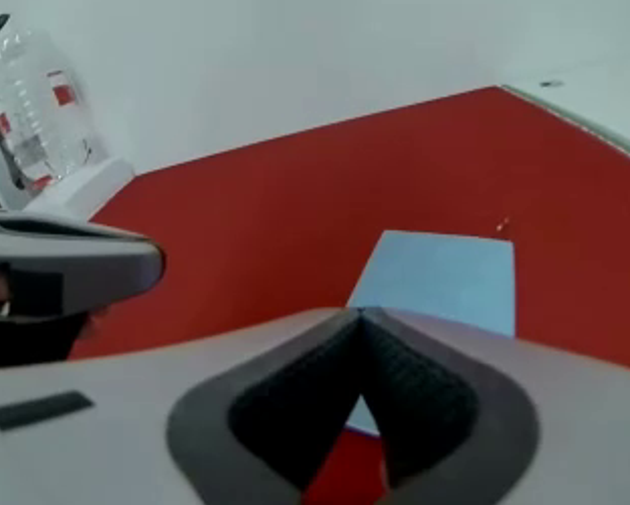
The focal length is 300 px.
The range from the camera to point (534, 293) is 25.9 centimetres.
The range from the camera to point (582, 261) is 25.5 centimetres.
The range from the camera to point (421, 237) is 36.0 centimetres.
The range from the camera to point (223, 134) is 84.2 centimetres.
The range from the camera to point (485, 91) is 65.7 centimetres.
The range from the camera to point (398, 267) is 34.0 centimetres.
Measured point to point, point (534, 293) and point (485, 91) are 66.1 centimetres apart.
